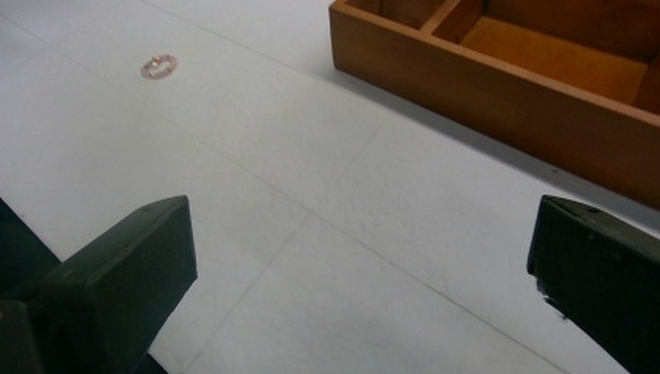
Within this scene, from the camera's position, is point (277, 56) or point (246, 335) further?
point (277, 56)

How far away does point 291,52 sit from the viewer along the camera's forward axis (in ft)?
0.91

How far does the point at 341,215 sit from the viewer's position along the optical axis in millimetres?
200

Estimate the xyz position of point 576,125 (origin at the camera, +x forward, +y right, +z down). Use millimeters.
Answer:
(177, 131, -32)

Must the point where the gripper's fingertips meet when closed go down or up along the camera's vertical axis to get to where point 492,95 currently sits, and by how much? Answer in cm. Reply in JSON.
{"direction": "up", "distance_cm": 5.9}

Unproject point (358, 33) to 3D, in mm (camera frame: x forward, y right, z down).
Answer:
(221, 19, -100)

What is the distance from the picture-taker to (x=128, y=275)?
6.2cm

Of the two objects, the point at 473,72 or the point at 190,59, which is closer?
the point at 473,72

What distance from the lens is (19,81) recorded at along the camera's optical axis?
28.4 centimetres

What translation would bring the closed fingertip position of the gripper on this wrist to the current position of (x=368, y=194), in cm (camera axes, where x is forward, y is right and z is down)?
(9.3, 1.5, -0.2)

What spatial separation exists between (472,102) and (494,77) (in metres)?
0.02

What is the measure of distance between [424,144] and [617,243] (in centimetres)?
15.9

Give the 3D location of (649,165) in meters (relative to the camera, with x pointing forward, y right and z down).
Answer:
(0.171, 0.163, -0.010)

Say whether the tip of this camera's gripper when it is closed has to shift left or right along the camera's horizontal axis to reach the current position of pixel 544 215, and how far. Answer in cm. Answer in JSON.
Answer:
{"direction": "right", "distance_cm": 4.4}

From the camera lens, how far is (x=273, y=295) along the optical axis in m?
0.18

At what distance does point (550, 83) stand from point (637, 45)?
0.13 metres

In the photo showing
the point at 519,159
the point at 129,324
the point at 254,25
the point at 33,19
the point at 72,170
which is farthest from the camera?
the point at 33,19

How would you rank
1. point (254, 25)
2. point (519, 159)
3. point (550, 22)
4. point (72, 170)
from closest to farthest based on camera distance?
point (519, 159) → point (72, 170) → point (550, 22) → point (254, 25)

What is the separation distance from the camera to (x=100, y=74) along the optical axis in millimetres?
282

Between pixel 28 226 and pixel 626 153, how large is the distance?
0.35 metres

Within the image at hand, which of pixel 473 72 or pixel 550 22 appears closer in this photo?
pixel 473 72

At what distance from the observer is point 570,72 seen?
0.24 metres

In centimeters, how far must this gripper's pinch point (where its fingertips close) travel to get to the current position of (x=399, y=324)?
8.7

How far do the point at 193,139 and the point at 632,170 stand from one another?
0.27 m

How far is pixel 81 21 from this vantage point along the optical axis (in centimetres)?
32.3

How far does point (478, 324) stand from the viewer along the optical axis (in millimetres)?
165

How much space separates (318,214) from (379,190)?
0.129 feet
